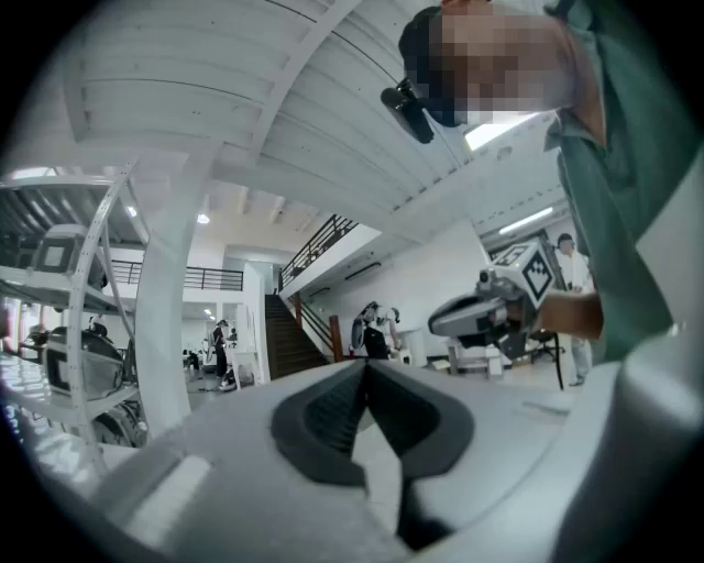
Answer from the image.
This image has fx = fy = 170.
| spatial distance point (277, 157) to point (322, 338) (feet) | 13.6 |
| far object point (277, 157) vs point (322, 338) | point (322, 338) |
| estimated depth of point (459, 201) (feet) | 8.2 |
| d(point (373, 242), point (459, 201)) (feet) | 5.9 |
